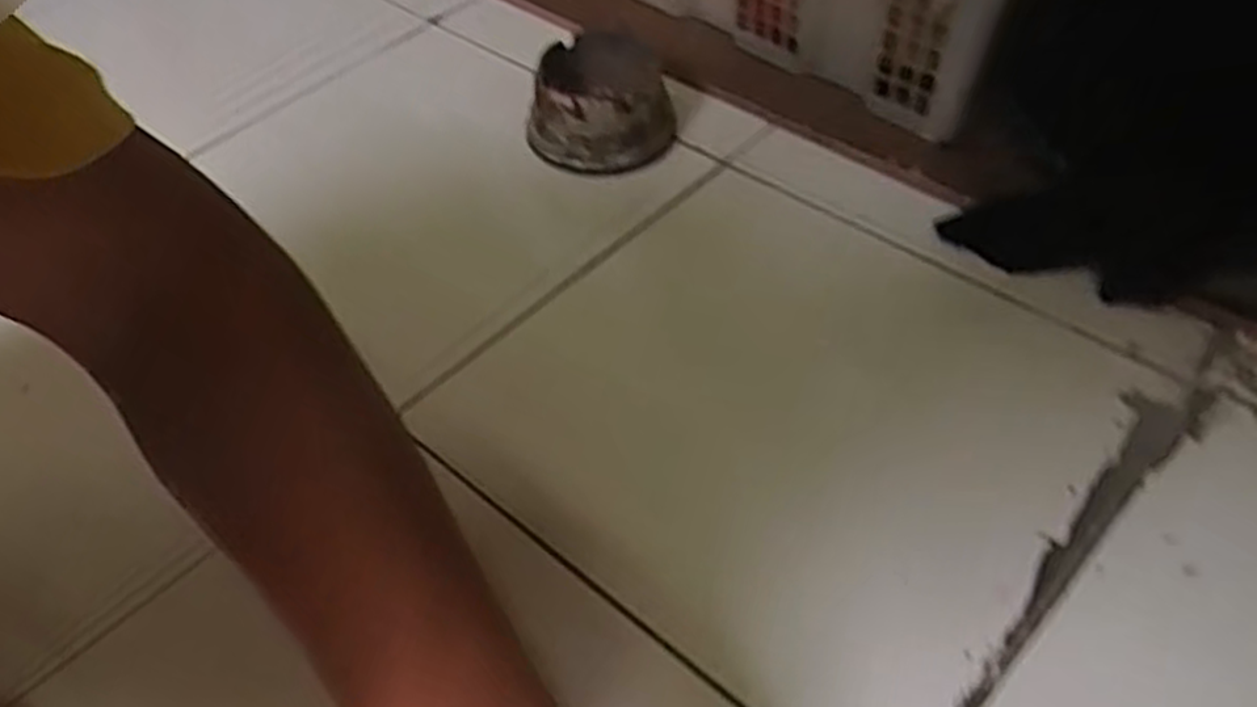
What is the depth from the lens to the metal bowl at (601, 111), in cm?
67.2
